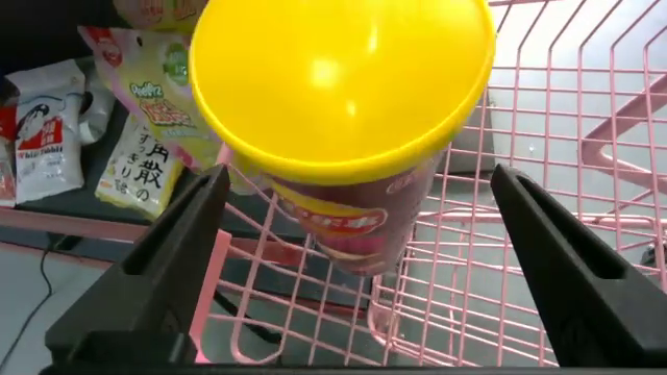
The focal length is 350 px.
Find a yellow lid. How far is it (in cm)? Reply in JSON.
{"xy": [339, 82], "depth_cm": 7.3}
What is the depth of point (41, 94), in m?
0.566
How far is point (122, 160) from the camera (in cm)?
48.7
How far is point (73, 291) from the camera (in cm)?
109.0
